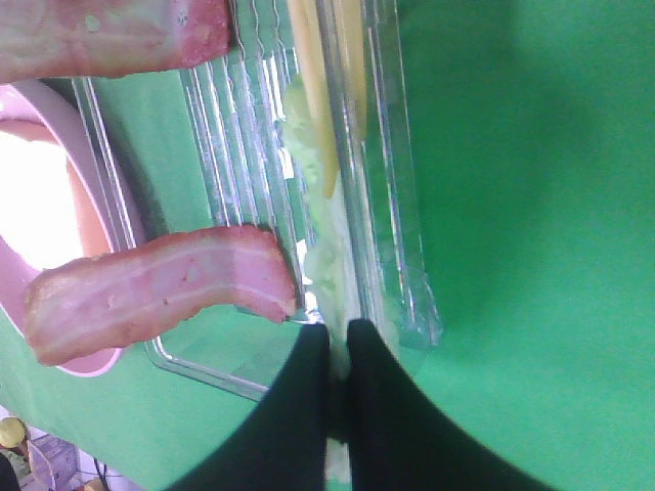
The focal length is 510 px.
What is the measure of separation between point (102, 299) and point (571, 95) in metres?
0.20

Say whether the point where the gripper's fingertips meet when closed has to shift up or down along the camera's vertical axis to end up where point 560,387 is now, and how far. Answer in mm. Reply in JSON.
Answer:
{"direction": "down", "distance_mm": 27}

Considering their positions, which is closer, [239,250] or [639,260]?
[639,260]

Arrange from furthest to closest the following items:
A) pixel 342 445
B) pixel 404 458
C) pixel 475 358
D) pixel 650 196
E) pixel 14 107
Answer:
pixel 14 107
pixel 475 358
pixel 650 196
pixel 342 445
pixel 404 458

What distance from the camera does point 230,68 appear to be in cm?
22.9

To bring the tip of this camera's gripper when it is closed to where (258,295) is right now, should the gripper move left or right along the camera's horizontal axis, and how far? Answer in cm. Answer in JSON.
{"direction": "left", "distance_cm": 3.5}

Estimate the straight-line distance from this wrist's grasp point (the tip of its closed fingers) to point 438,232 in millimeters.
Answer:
90

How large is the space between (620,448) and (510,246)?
8.0 cm

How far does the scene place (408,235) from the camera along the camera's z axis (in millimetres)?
199

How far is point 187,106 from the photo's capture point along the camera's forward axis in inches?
9.91

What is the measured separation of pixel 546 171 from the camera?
0.17 metres

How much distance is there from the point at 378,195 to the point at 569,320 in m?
0.08

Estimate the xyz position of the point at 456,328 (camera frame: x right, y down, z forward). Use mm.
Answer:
(51, 41, 203)

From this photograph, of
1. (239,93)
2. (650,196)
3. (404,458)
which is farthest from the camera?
(239,93)

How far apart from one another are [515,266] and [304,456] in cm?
13.3

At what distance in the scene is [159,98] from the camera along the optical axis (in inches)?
10.34

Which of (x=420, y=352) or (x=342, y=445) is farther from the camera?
(x=420, y=352)

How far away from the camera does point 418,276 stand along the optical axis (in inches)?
8.01

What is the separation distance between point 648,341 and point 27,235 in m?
0.35

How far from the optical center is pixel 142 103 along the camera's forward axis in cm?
27.3

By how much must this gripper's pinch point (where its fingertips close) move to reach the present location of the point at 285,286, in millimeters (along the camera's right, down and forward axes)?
(-20, -2, 123)

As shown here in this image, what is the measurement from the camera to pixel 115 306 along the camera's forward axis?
8.94 inches

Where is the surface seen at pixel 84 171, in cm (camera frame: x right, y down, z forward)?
(-12.5, -2.8, 26.4)

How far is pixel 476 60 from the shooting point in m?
0.17

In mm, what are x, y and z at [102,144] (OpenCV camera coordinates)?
(-124, -45, 285)

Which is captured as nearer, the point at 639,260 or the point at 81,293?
the point at 639,260
